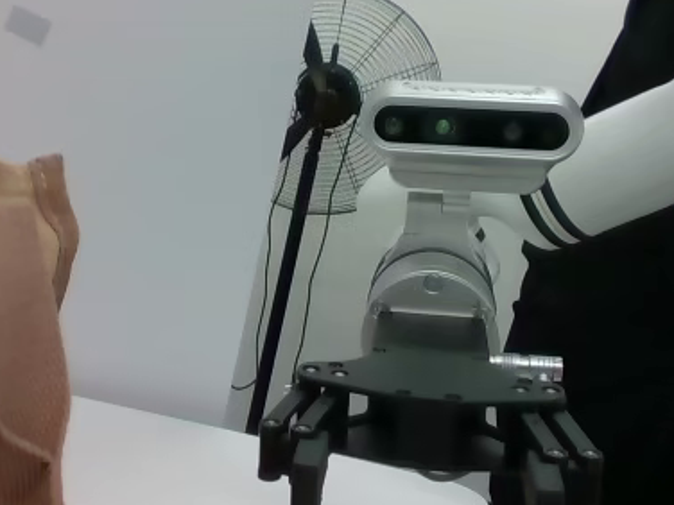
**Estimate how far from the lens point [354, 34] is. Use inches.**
It's roughly 98.7 in from the lens.

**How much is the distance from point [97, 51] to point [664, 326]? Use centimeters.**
Looks like 53.1 cm.

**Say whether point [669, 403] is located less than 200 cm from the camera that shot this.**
Yes

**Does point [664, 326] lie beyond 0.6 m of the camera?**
Yes

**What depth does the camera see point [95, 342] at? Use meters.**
It's 0.828 m away.

